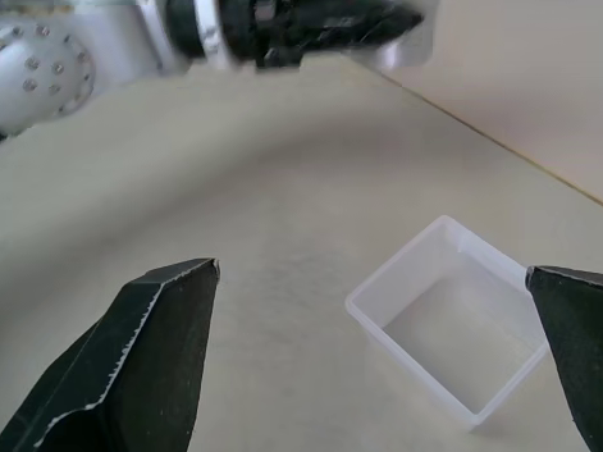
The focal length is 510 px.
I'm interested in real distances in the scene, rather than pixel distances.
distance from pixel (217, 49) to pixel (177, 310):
23.3 centimetres.
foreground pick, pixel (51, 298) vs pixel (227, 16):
Pixel (227, 16).
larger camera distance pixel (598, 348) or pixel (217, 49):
Pixel (217, 49).
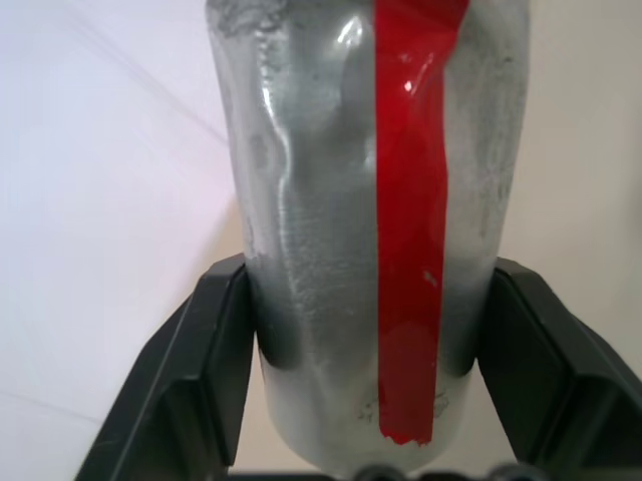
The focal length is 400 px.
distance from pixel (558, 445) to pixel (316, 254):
5.1 centimetres.
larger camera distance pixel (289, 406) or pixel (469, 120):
Pixel (289, 406).
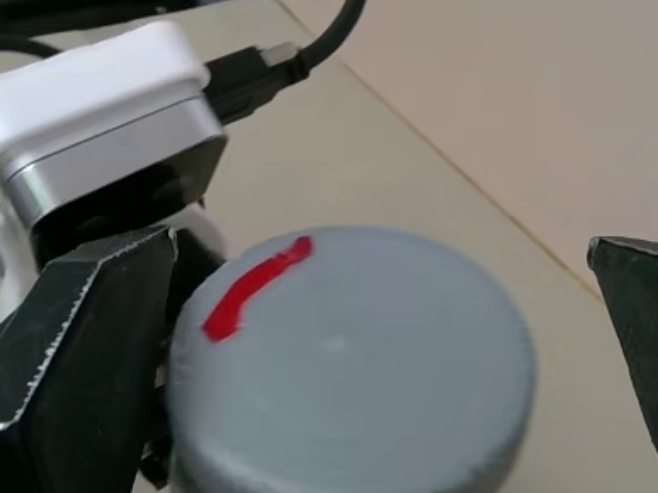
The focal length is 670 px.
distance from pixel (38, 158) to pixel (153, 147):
2.0 centimetres.
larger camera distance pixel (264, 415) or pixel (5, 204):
Pixel (5, 204).
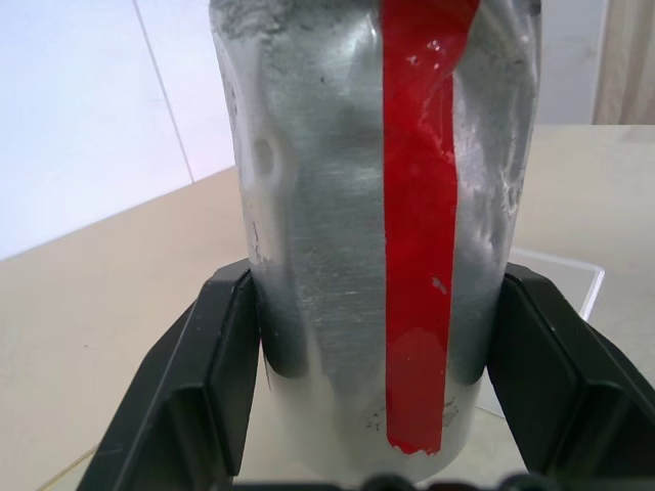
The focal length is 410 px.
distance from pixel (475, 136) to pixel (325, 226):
2.6 centimetres.
